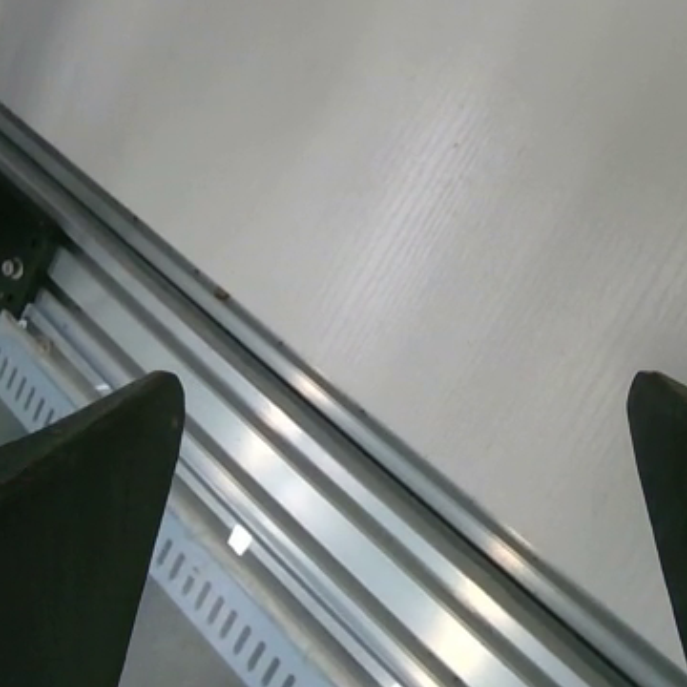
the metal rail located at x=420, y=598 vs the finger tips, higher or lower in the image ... lower
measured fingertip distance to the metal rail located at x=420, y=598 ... 22.1 centimetres
